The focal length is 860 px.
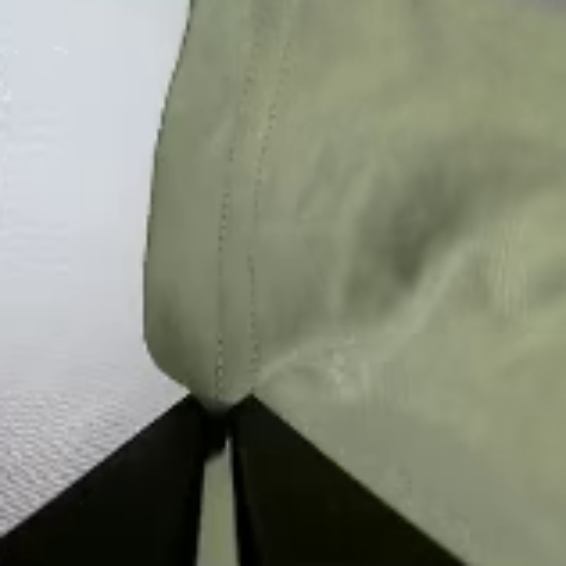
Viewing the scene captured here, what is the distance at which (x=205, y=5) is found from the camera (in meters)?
0.191

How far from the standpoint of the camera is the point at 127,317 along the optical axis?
202 mm

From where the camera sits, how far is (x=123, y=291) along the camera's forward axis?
20.0 cm

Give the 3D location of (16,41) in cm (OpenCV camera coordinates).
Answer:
(-5.7, -5.2, 18.1)

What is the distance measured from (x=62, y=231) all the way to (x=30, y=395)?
40 mm

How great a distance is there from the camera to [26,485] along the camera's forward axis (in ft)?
0.664

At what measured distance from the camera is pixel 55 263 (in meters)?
0.195

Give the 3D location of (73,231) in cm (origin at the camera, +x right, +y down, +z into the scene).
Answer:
(-4.8, -1.2, 19.5)

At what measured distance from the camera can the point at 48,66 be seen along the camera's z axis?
184mm

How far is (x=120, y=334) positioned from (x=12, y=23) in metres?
0.074

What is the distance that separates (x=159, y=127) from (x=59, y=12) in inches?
1.28

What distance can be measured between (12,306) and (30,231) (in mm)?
18

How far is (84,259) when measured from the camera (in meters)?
0.197

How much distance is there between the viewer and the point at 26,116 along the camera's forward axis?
0.186 meters

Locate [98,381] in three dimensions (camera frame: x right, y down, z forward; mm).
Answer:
(-44, 24, 203)

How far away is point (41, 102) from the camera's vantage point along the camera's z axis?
0.609 ft

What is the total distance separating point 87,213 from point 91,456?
0.195 ft

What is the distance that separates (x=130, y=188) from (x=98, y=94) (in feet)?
0.072
